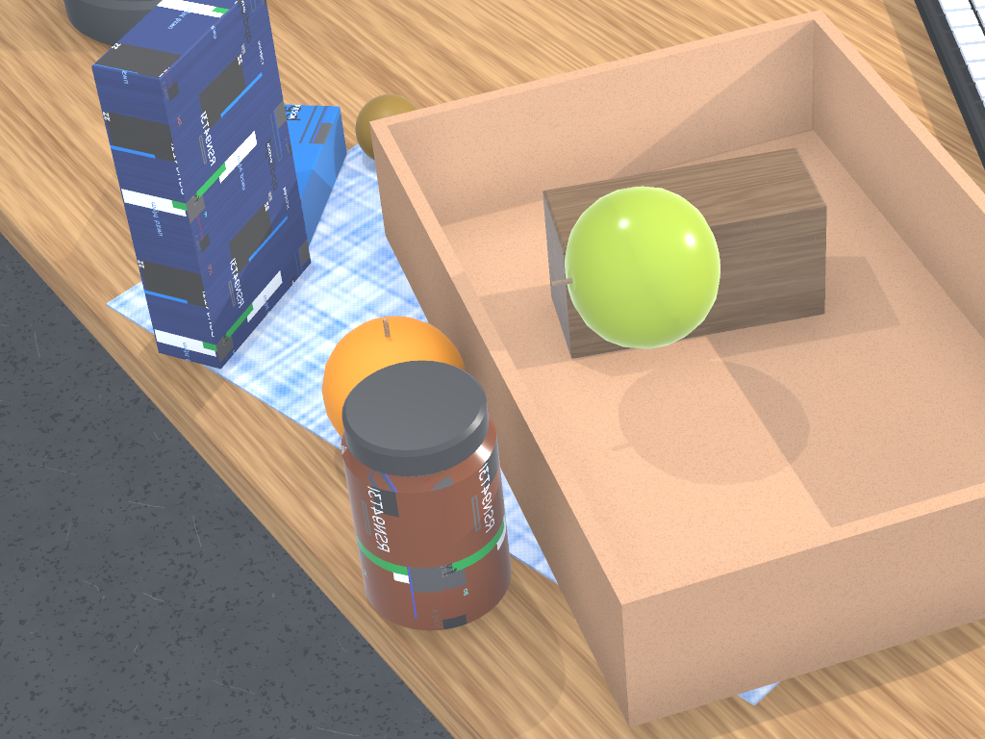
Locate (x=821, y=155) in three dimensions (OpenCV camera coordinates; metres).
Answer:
(0.185, -0.120, 1.224)

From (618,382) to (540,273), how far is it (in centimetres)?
10.0

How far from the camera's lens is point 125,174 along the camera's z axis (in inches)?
41.93

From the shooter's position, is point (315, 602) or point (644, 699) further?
point (315, 602)

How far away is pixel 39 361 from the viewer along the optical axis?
2.409m

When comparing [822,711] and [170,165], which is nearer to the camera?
[822,711]

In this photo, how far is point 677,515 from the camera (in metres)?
1.013

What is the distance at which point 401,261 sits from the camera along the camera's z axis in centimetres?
117.5

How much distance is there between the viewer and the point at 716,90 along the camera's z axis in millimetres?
1207

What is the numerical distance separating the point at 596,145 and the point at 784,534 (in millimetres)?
296

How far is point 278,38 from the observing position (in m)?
1.376

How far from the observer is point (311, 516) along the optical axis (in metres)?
1.040

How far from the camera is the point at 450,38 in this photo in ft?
4.460

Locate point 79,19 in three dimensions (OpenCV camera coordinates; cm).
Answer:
(-26.2, -22.2, 138.6)

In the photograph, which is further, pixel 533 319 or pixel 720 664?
pixel 533 319

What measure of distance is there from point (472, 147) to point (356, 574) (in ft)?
0.916

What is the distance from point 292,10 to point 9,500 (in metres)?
0.984

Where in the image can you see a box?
(204, 171)
